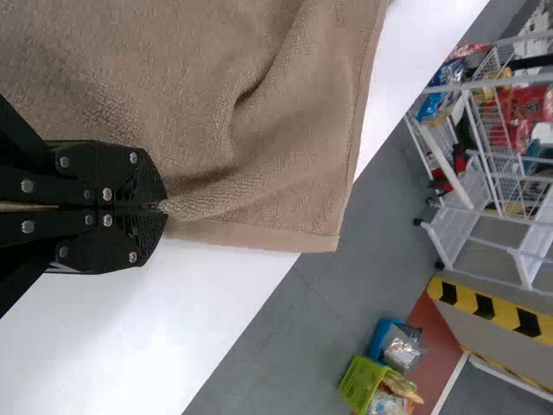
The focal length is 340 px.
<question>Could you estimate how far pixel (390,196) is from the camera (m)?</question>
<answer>1.624</answer>
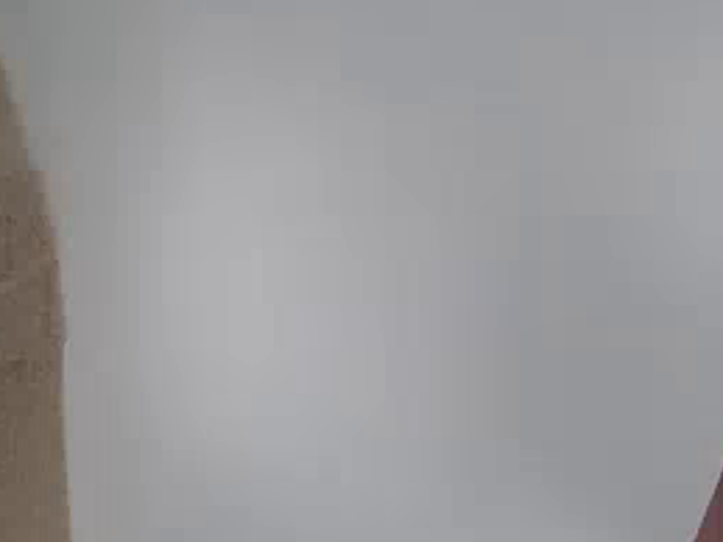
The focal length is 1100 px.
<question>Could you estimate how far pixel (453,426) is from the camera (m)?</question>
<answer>0.430</answer>
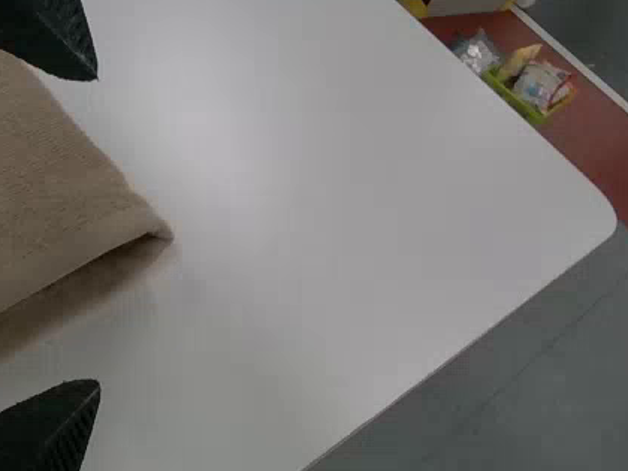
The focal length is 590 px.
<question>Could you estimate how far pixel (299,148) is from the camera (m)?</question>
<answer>0.375</answer>
